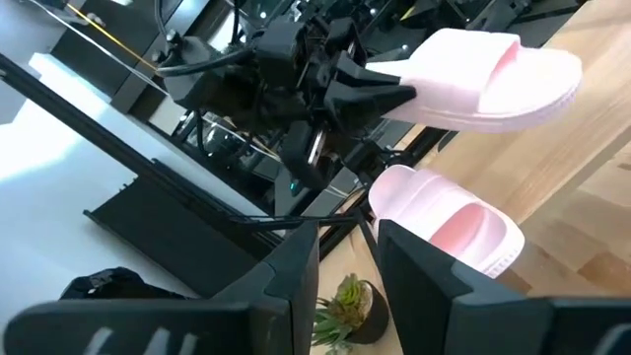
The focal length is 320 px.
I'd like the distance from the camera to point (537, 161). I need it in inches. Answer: 11.8 inches.
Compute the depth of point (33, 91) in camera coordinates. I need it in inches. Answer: 26.5 inches.
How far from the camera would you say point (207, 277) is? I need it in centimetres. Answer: 307.9 centimetres.
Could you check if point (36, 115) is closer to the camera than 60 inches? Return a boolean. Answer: False
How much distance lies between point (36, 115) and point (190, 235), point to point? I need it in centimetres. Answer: 191.0 centimetres.
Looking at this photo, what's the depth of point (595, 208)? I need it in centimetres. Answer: 37.8 centimetres.
